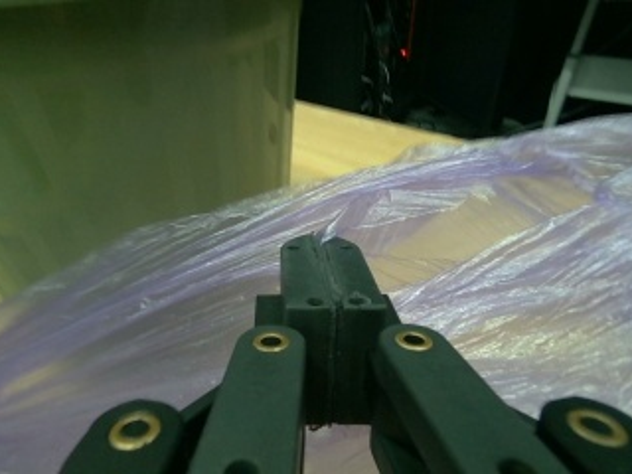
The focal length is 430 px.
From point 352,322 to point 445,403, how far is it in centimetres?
2.4

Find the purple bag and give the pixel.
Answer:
(476, 259)

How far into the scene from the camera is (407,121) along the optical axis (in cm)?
208.4

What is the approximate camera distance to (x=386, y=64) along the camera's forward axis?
1.895 m

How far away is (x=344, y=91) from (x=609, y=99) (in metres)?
0.953

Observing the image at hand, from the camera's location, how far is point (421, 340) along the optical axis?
7.4 cm

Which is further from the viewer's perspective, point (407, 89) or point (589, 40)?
point (407, 89)

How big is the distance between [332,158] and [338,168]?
0.068 ft

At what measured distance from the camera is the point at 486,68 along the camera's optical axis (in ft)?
5.372

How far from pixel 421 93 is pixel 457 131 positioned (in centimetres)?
26.4

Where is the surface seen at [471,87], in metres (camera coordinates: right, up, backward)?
(0.605, 0.587, -1.741)

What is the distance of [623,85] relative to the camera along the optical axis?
5.307 ft

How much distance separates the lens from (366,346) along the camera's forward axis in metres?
0.081

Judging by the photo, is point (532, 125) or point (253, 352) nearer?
point (253, 352)

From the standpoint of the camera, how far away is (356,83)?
1.640m

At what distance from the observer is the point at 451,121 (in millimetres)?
2027

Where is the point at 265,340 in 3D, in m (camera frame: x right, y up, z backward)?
(-0.008, -0.017, -0.071)
